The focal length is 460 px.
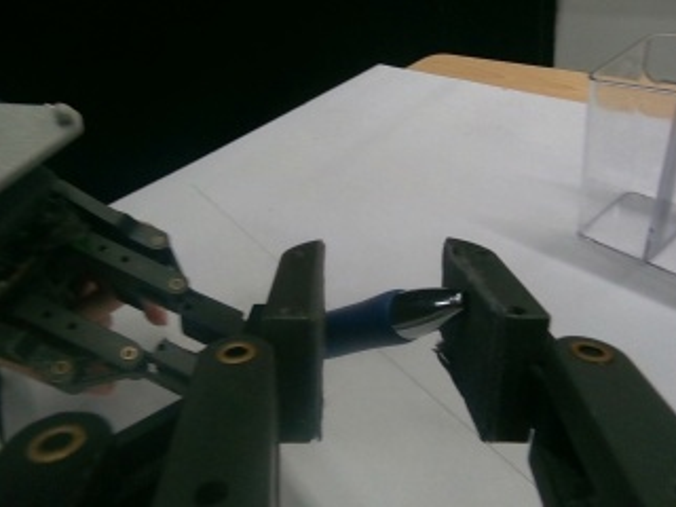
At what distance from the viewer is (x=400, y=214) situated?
34.5 cm

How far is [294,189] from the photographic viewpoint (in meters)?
0.41

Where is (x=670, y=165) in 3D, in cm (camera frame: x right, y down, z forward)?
(15.3, -4.0, 20.8)

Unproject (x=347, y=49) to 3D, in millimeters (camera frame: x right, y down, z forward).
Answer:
(29, -605, 1357)

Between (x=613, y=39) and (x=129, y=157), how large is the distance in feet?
5.30

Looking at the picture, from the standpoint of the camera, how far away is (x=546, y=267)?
0.882ft

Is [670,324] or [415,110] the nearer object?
[670,324]

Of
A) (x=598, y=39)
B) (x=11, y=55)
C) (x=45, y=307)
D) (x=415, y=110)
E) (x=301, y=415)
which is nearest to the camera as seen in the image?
(x=301, y=415)

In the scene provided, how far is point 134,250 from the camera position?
192 millimetres

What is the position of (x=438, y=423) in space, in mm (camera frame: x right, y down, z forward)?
(47, 80, 215)

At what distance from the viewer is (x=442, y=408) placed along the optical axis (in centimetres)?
22.0

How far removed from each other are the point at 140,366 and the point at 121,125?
1.01m

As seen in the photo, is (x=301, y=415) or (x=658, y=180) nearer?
(x=301, y=415)

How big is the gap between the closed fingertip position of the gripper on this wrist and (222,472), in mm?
69

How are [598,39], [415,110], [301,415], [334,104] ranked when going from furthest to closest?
[598,39], [334,104], [415,110], [301,415]

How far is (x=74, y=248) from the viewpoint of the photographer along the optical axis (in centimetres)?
18.3

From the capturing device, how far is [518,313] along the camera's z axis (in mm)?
75

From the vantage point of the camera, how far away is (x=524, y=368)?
2.98 inches

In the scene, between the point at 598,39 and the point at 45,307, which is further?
the point at 598,39

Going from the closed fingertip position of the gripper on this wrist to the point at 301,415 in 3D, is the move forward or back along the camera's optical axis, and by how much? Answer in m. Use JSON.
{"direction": "back", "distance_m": 0.035}

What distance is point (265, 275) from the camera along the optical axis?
33.1 cm

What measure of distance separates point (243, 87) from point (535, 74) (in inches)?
33.75

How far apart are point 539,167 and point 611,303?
5.45 inches

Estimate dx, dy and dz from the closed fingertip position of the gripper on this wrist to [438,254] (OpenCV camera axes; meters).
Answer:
(0.056, -0.006, 0.189)

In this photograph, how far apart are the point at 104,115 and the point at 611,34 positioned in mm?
1633

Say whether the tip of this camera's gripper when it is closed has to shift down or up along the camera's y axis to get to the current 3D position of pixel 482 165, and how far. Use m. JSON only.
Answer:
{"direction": "up", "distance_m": 0.077}

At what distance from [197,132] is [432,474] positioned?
3.651 feet
